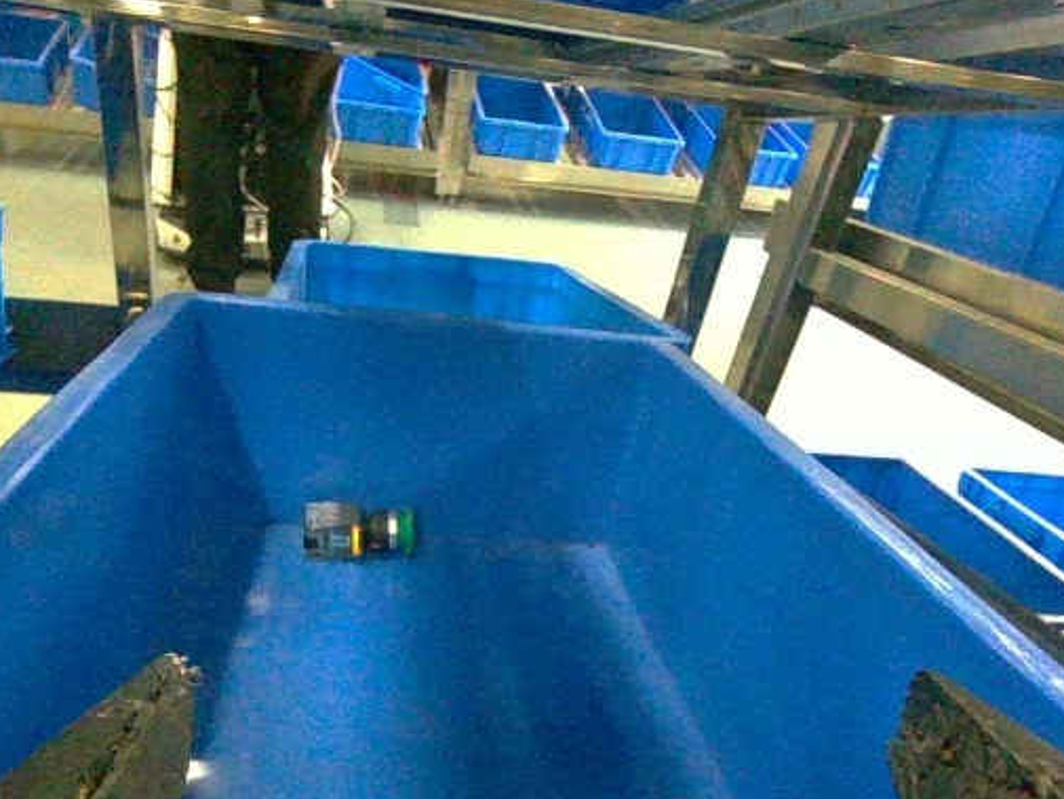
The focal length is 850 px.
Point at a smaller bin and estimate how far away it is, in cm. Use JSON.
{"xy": [451, 281], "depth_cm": 101.3}
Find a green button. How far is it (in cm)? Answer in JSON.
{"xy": [361, 530], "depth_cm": 60.4}
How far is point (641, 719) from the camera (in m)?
0.49
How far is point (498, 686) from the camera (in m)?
0.51
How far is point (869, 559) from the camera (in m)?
0.34
